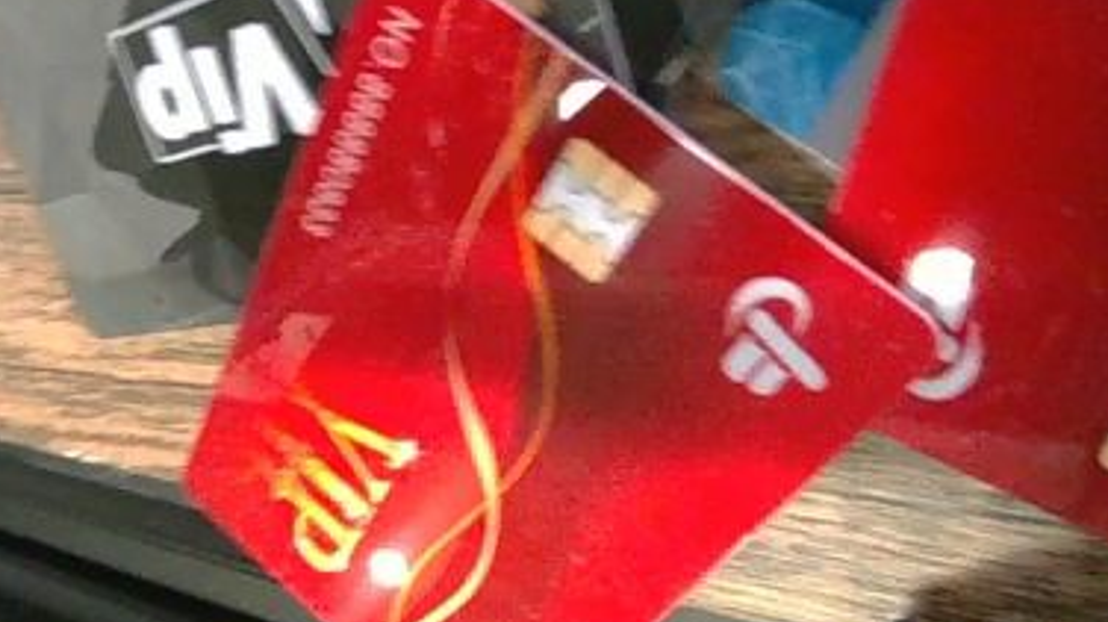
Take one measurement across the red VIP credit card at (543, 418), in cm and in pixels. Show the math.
Real span ≈ 5.4 cm
Edge pixels: (279, 220), (724, 554)
Span in the image = √((724 - 279)² + (554 - 220)²) = 556 px
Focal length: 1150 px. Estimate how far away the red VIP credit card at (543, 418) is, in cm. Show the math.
Depth = focal length · real span / span in the image = 1150 · 5.4 / 556 = 11.2 cm
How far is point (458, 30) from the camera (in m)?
0.095
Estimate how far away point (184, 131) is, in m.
0.124
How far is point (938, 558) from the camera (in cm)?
9.1
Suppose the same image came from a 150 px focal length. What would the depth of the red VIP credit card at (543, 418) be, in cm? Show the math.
Depth = focal length · real span / span in the image = 150 · 5.4 / 556 = 1.5 cm
